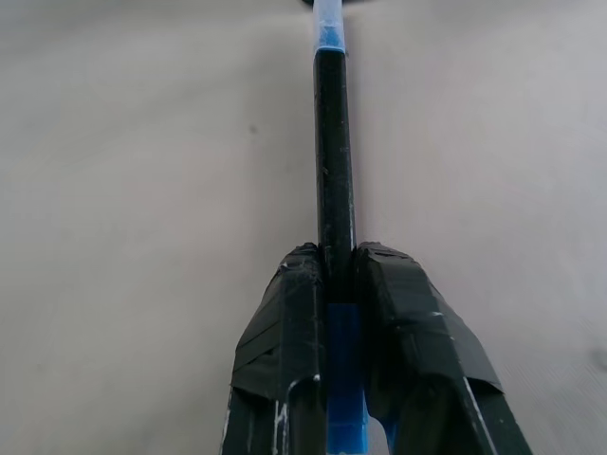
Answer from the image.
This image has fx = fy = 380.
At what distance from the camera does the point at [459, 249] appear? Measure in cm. Estimated at 10.0 centimeters.
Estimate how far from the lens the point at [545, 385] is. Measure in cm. Depth: 8.7 centimeters.
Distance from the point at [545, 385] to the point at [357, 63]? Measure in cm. I'd say 10.4 centimeters.
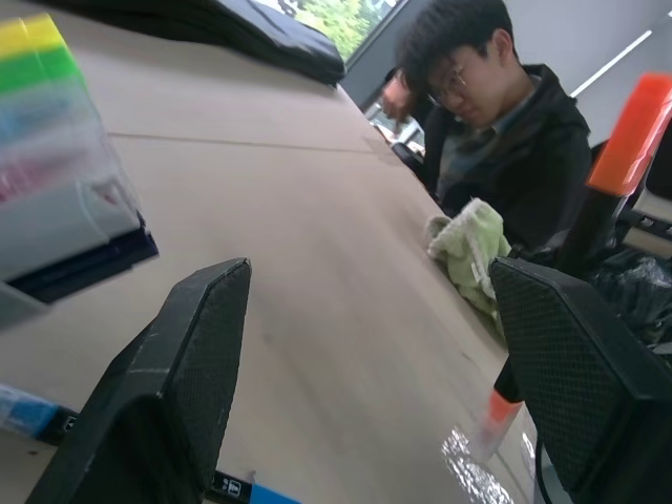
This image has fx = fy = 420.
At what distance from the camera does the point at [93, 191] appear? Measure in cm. Estimated at 8.7 centimeters.
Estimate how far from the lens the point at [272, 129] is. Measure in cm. Depth: 41.7 centimeters.
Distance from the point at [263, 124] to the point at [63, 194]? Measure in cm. I'd say 34.3 centimeters.
